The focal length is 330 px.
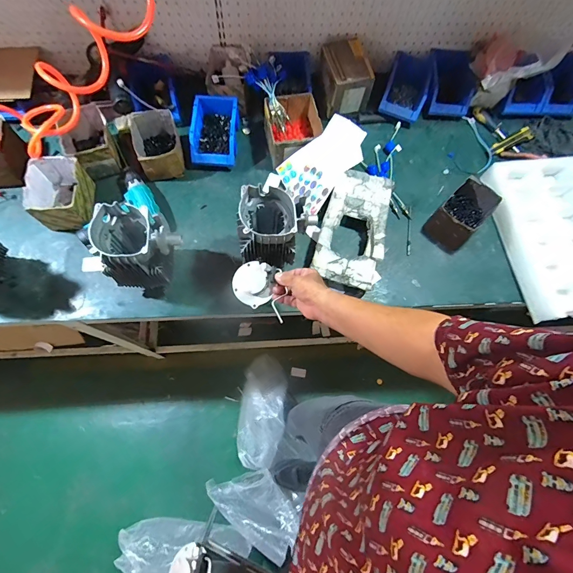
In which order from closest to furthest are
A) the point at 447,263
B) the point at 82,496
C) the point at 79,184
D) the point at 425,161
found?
the point at 79,184 → the point at 447,263 → the point at 425,161 → the point at 82,496

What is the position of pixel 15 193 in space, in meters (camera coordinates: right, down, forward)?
(-0.730, -0.247, 0.875)

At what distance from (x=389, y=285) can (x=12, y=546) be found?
1.630 metres

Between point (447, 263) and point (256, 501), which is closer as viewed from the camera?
point (447, 263)

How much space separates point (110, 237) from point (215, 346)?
80.9cm

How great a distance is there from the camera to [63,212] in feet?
2.501

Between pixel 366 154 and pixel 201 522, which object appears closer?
pixel 366 154

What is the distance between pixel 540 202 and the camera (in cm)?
89.9

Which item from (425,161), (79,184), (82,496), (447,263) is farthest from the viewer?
(82,496)

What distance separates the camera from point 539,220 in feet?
2.909

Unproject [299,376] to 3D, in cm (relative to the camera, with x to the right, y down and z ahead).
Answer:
(5.7, 40.6, 145.2)

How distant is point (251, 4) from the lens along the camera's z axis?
2.751 feet

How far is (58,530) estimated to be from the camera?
3.832 ft

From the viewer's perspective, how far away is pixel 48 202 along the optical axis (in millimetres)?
833

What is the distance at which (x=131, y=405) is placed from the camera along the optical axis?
1362 mm

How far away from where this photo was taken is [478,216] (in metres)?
0.883

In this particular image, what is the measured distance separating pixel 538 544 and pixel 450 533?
0.050 m

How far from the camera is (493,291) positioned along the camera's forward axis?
0.856m

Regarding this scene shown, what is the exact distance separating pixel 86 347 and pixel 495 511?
1.481m

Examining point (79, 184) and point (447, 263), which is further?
point (447, 263)

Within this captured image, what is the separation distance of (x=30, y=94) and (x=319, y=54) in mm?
772

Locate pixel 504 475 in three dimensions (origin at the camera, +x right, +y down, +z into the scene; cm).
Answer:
(12.9, 11.2, 19.3)

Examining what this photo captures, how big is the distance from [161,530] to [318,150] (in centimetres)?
137.9
